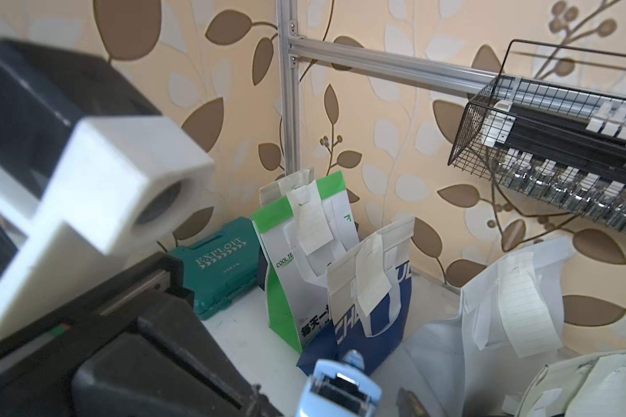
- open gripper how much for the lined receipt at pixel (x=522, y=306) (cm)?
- ~7.0 centimetres.
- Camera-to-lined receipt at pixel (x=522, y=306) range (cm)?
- ~42.7 centimetres.
